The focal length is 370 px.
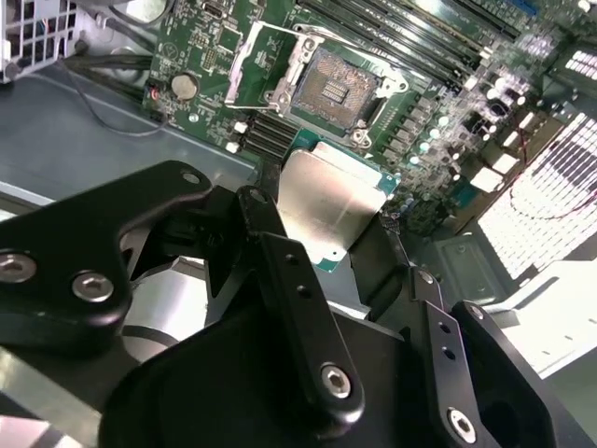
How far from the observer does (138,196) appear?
0.09 meters

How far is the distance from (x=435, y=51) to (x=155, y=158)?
0.23m

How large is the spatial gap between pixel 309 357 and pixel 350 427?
0.51 inches

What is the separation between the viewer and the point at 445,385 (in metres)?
0.07

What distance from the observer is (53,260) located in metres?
0.06

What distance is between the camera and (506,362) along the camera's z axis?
9.3cm

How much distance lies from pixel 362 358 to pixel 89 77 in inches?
13.53

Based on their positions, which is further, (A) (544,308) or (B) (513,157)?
(B) (513,157)

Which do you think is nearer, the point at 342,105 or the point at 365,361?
the point at 365,361

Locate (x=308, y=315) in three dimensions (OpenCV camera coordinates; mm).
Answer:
(2, 19, 73)

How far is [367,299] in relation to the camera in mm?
125

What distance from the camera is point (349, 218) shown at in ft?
0.49

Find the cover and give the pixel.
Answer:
[241,53]

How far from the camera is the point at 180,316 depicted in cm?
40.4

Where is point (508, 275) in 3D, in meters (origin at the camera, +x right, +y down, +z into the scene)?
(0.159, 0.040, 0.275)

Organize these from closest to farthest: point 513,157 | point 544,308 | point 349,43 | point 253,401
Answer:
point 253,401 → point 544,308 → point 349,43 → point 513,157

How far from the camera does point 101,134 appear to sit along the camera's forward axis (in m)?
0.28
